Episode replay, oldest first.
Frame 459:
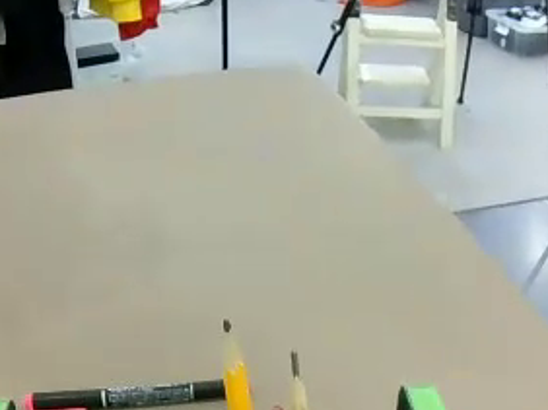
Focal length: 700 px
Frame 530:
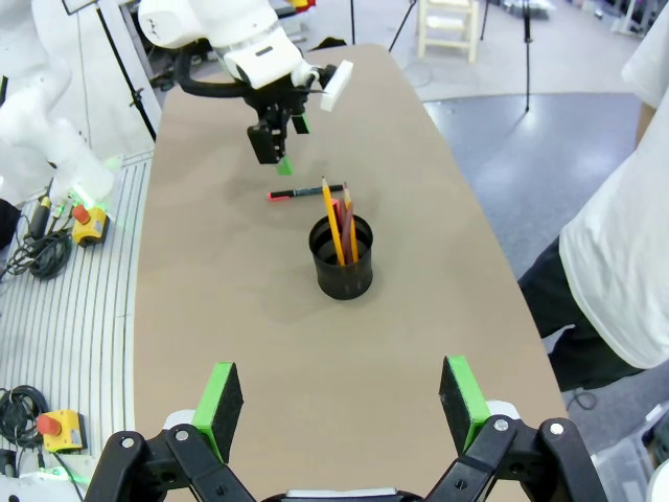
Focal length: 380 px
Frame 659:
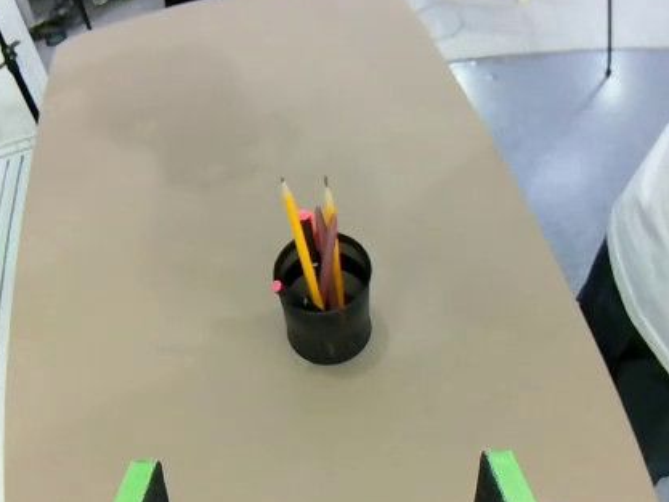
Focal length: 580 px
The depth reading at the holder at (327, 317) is 473 millimeters.
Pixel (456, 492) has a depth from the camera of 459 millimeters.
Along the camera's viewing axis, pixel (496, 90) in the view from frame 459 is 3379 millimeters out.
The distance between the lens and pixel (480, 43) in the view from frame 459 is 4007 millimeters.
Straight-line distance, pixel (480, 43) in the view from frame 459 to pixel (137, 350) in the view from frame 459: 3943 millimeters.
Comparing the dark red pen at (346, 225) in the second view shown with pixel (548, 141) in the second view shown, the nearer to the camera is the dark red pen at (346, 225) in the second view shown.
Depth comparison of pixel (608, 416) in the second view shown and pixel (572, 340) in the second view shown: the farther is pixel (608, 416) in the second view shown.
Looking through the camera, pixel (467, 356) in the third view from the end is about 443 millimeters away.
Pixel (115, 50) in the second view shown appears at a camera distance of 928 millimeters.
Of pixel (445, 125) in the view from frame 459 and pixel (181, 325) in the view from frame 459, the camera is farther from pixel (445, 125) in the view from frame 459.
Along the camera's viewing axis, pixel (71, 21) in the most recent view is 2701 millimeters out.
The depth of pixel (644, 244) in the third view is 640 millimeters.
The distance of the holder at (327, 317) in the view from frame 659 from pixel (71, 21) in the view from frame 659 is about 2912 millimeters.
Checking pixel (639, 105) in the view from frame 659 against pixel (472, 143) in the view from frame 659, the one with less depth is pixel (472, 143) in the view from frame 659.
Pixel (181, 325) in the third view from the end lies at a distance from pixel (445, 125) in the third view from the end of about 2521 millimeters.
